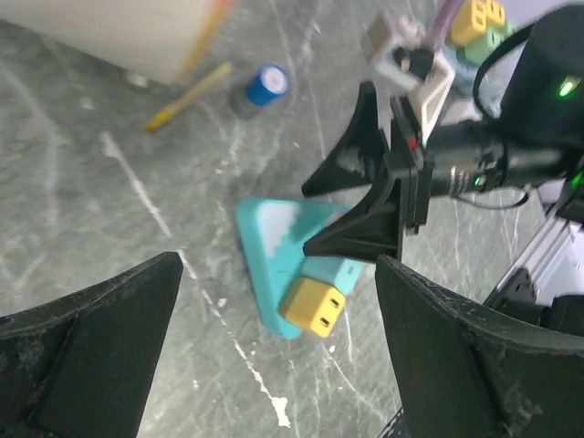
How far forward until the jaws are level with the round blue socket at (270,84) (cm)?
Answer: ~19.2 centimetres
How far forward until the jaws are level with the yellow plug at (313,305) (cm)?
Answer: ~5.7 centimetres
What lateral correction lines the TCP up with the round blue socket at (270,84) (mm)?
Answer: left 21 millimetres
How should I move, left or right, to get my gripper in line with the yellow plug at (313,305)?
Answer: right
